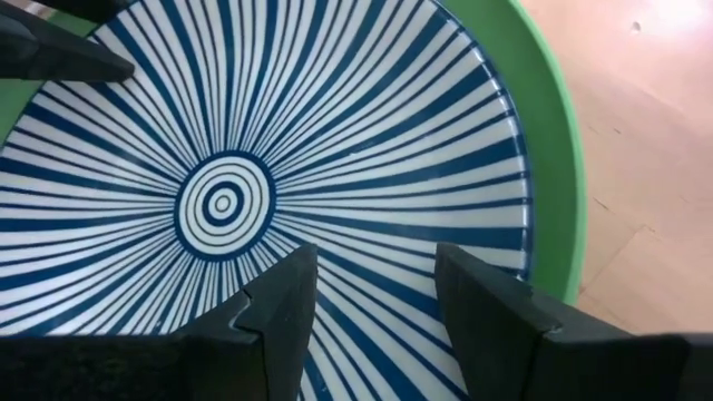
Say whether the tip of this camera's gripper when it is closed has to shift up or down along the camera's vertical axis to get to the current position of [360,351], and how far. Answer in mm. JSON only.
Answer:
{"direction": "down", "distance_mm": 33}

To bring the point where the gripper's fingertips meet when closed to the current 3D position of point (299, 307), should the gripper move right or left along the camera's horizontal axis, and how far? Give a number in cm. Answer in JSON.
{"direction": "left", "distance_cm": 2.3}

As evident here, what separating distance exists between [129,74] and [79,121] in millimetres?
31

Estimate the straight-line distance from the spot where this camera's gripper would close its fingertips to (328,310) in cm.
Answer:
3.4

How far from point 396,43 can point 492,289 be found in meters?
0.11

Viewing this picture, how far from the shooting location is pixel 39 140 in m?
0.15

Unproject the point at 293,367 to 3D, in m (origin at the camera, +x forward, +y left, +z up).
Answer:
(0.078, 0.013, -0.036)

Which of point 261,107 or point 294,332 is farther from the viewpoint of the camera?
point 261,107

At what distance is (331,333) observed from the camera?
0.407 feet

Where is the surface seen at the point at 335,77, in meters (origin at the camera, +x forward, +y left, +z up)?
(0.154, 0.007, 0.052)

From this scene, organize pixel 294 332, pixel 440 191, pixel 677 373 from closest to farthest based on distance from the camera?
pixel 677 373 < pixel 294 332 < pixel 440 191

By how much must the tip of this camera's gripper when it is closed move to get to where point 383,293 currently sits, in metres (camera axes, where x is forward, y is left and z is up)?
(0.013, 0.000, -0.014)

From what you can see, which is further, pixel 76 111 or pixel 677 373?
pixel 76 111

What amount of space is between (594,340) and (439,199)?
0.08 meters

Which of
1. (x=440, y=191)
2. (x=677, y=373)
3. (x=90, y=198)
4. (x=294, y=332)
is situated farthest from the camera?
(x=90, y=198)

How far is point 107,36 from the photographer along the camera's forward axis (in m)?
0.16

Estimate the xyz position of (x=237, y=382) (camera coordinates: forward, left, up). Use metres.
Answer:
(0.048, 0.016, -0.025)

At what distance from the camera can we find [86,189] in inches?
6.11

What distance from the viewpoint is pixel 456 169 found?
0.13 meters

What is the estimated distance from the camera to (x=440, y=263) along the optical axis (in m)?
0.10

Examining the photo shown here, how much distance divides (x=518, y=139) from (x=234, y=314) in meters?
0.10

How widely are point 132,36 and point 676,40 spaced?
0.23 meters

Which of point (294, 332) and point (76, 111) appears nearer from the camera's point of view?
point (294, 332)

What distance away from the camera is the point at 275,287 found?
0.07 m

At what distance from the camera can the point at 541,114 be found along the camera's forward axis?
113mm

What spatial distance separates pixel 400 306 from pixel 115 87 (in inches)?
6.13

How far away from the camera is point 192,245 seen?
0.15m
